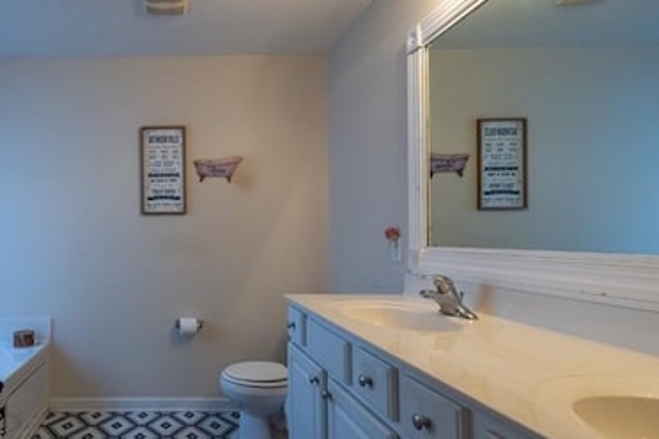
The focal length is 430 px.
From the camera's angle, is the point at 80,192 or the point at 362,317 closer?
the point at 362,317

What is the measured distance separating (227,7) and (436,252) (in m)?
1.59

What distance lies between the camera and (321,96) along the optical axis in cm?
291

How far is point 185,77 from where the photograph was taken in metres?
2.75

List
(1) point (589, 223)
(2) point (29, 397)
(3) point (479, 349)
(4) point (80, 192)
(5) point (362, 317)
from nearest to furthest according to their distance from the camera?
(3) point (479, 349), (1) point (589, 223), (5) point (362, 317), (2) point (29, 397), (4) point (80, 192)

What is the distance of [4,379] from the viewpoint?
1724mm

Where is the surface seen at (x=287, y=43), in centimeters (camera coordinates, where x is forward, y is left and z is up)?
(273, 28, 102)

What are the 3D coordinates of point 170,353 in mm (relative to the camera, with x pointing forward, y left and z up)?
(2569, 1028, -863)

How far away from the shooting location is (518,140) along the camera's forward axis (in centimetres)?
148

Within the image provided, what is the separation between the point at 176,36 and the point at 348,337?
2103mm

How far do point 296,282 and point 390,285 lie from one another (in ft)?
2.91

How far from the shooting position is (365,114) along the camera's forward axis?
7.74 ft

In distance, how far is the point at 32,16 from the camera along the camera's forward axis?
84.7 inches

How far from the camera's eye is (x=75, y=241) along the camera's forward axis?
8.24ft

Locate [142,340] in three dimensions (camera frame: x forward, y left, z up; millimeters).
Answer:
(2541, 1205, -778)

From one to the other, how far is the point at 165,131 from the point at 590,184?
2.27m

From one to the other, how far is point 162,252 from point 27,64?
142cm

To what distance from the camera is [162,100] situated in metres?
2.71

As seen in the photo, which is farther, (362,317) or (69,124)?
(69,124)

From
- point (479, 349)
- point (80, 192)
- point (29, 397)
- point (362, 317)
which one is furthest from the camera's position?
point (80, 192)

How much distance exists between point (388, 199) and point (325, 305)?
71 centimetres

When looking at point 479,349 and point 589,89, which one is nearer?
point 479,349

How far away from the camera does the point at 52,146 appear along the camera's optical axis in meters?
2.54
